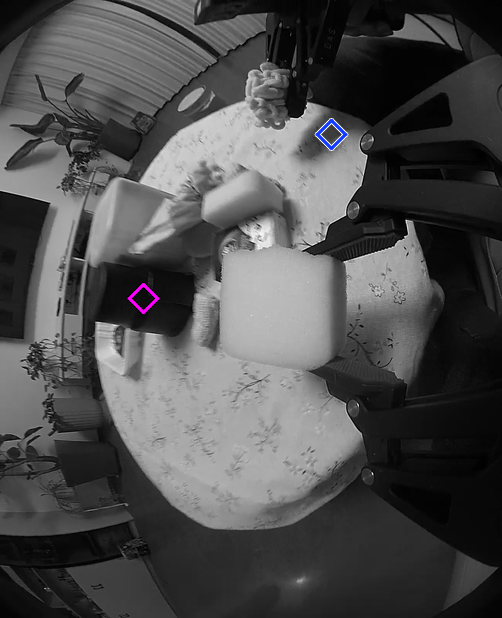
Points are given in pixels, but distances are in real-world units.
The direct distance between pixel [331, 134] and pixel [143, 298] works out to 10.6 in.
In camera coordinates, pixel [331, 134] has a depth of 7.3 in.
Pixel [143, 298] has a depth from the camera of 9.6 in.
